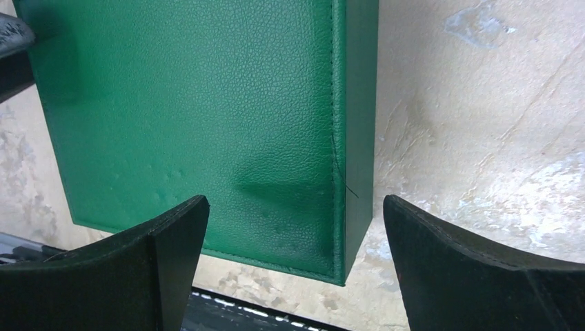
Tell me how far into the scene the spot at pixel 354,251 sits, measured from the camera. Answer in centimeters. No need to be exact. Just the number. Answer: 17
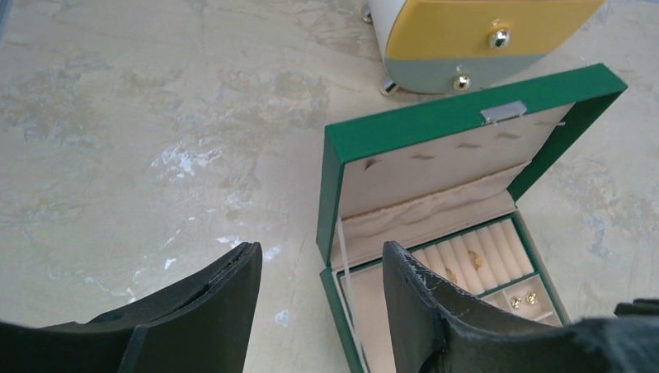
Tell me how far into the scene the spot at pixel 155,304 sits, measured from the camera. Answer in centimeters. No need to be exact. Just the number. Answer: 8
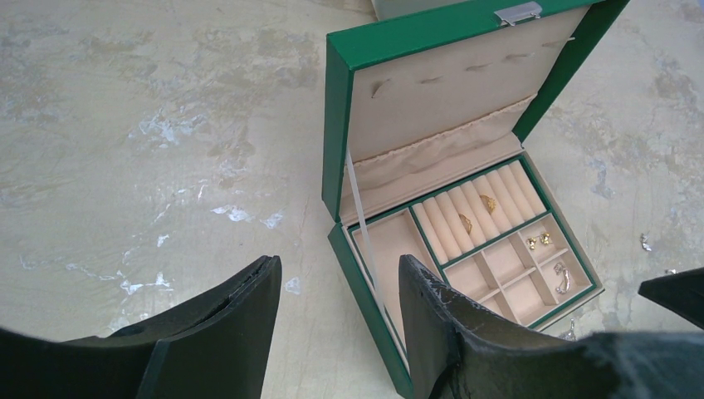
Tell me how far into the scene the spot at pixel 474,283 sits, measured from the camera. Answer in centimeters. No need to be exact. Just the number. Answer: 35
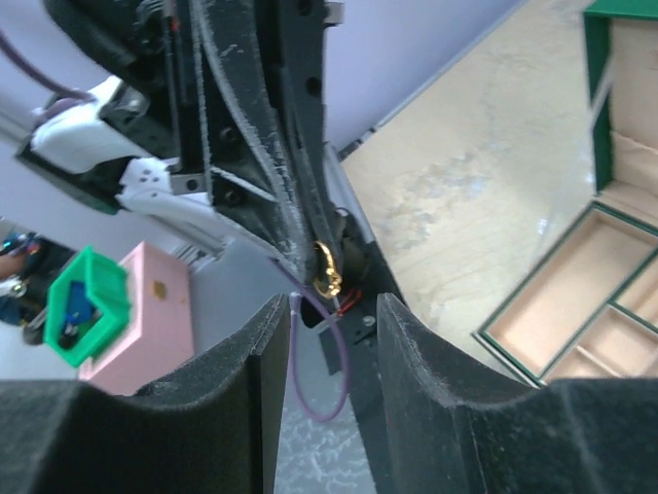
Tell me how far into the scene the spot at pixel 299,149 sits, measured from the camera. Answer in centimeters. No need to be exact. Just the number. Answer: 18
